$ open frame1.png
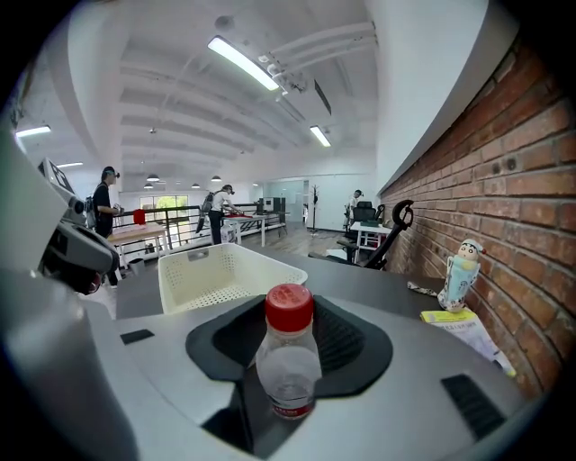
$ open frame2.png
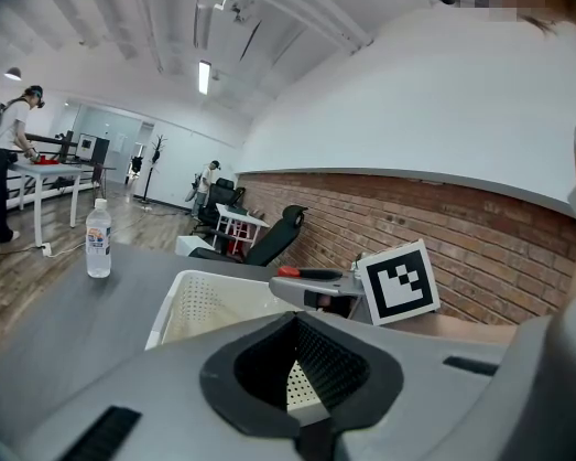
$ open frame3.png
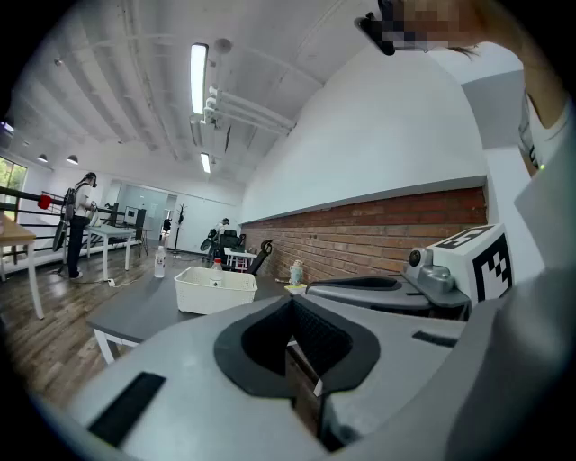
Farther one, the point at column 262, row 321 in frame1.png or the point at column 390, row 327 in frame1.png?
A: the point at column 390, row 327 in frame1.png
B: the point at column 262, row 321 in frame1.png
A: the point at column 390, row 327 in frame1.png
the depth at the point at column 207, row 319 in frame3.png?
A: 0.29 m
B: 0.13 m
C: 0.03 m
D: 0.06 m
D: 0.06 m
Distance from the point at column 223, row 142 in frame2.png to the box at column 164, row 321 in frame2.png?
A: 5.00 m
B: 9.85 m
A: 5.00 m
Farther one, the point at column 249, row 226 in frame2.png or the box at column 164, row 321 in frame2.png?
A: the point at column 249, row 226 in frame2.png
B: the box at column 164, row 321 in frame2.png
A: the point at column 249, row 226 in frame2.png
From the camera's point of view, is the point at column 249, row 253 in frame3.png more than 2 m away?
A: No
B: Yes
B: Yes
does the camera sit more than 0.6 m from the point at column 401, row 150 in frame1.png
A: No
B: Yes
B: Yes
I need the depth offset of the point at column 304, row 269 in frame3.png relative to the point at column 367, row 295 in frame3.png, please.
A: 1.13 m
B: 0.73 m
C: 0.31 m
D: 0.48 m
A: 1.13 m
